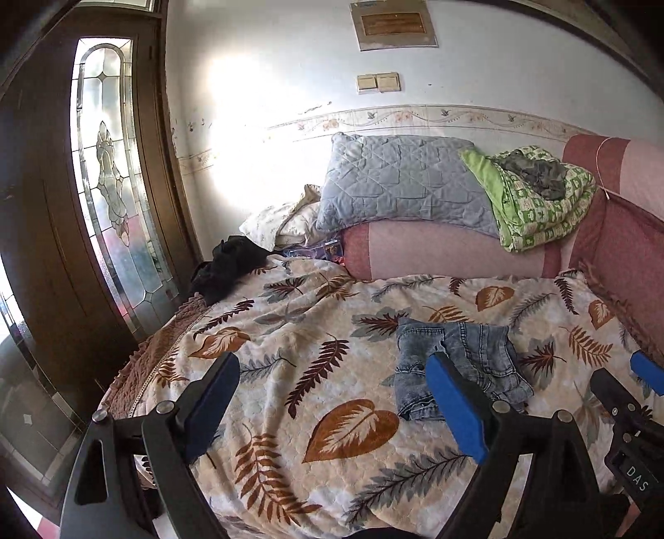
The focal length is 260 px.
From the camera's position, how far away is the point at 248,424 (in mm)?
371

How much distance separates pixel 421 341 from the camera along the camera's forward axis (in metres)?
0.46

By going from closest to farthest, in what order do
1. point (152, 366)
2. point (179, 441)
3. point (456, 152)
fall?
1. point (179, 441)
2. point (152, 366)
3. point (456, 152)

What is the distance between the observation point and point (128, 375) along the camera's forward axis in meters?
0.47

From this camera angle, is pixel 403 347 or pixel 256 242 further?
pixel 256 242

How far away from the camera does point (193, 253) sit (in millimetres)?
1239

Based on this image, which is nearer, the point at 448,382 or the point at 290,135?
the point at 448,382

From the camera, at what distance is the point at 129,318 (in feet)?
2.77

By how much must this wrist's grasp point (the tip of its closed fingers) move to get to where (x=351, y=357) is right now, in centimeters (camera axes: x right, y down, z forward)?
(4.2, 11.5, 37.9)

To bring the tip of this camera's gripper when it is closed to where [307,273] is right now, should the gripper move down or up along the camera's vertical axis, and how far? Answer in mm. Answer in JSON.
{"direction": "up", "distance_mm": 73}

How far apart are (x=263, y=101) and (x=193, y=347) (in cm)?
104.7

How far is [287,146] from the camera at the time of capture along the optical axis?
38.59 inches

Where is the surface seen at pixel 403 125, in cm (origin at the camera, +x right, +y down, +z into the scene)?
(28.3, -62.6, 82.6)

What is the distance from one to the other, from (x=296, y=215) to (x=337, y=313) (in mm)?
412

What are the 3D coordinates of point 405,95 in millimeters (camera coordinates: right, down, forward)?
(293, -745, 764)

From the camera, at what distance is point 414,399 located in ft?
1.12

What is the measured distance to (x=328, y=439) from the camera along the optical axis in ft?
1.10

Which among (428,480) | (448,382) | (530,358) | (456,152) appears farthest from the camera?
(456,152)

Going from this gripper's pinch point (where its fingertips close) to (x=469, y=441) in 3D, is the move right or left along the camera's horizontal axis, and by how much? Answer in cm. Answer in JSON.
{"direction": "right", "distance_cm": 4.8}

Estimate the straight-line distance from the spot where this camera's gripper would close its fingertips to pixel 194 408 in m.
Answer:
0.08

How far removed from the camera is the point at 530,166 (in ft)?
1.92

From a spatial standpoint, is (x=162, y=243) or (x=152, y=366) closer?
(x=152, y=366)

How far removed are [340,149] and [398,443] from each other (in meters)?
0.89

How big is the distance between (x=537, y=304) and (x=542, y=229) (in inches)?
8.77

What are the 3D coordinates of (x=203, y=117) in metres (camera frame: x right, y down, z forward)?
(-0.662, -0.867, 0.985)

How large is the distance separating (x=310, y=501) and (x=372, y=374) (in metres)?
0.27

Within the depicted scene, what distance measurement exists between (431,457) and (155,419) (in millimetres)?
355
